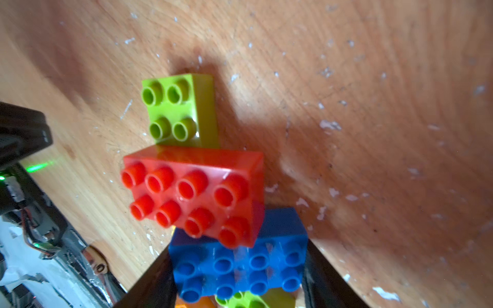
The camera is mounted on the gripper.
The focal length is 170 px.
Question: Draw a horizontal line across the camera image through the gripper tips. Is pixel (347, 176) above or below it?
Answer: above

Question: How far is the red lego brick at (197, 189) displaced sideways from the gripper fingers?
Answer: 1.8 centimeters left

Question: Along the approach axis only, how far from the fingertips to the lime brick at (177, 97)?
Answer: 2.3 centimeters

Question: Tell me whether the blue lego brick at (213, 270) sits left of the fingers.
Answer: yes

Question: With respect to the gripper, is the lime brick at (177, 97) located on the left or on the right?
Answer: left

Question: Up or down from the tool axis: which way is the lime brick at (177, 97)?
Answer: up

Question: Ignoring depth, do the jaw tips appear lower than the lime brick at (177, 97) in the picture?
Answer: yes

